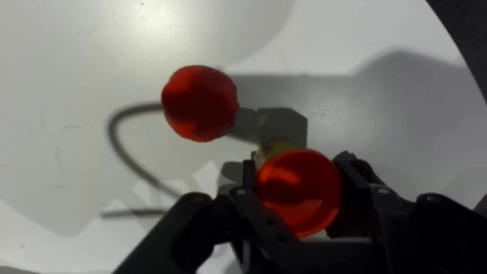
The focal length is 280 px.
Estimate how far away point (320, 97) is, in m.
0.196
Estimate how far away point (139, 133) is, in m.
0.194
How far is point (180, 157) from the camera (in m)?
0.201
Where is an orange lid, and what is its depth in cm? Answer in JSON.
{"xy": [298, 182], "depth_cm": 15.3}
